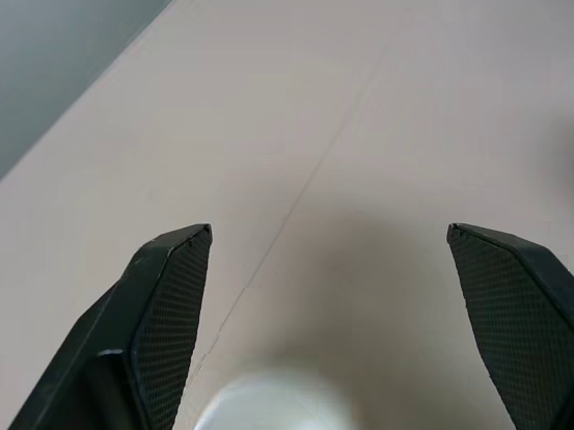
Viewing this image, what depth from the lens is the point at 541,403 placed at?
0.068 metres

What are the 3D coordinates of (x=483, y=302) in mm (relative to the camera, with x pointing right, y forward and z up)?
(42, 87, -19)

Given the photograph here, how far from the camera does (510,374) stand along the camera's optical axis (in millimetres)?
76

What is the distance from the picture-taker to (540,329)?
67mm

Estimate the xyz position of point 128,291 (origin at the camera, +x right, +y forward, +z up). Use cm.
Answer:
(-2.6, 6.6, -1.2)

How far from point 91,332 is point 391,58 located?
37.9cm

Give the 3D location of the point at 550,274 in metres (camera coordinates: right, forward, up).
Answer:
(0.044, 0.068, -0.010)

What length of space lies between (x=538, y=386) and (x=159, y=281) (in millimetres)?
65

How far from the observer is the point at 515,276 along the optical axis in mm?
74

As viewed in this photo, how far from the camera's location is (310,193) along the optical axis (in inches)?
12.84

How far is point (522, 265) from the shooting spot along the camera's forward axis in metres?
0.072

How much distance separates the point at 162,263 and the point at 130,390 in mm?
21

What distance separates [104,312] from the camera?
0.208 ft

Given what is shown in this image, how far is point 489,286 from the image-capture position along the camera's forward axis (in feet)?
0.275

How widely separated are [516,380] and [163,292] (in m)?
0.065

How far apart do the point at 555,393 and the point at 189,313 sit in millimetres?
65

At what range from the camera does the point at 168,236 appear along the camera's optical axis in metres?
0.087
